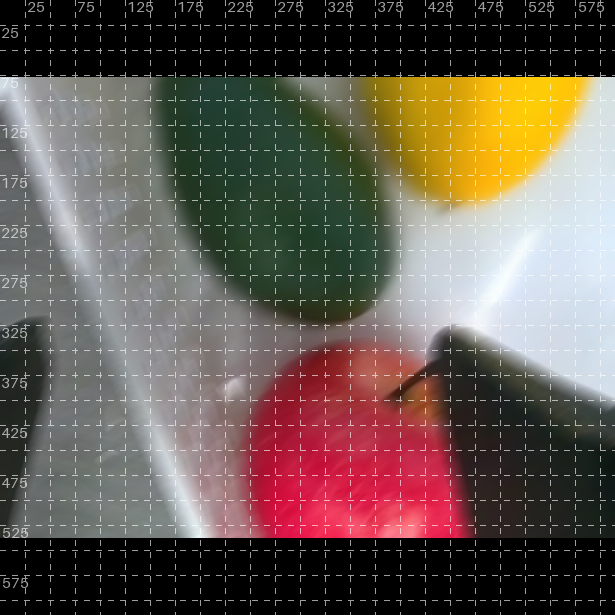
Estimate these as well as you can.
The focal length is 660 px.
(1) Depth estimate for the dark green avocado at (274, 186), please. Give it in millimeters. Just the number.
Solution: 188
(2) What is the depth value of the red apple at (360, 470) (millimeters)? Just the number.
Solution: 185
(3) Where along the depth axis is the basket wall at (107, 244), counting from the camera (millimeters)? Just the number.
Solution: 169
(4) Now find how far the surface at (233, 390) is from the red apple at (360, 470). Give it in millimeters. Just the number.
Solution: 81
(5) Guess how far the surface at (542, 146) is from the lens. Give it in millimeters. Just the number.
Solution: 196
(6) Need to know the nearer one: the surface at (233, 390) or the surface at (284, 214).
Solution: surface at (284, 214)
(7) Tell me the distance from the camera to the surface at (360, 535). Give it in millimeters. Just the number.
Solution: 187
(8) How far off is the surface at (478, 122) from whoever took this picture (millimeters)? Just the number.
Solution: 186
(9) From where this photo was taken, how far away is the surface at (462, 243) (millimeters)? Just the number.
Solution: 249
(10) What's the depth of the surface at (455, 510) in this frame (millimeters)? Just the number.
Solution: 189
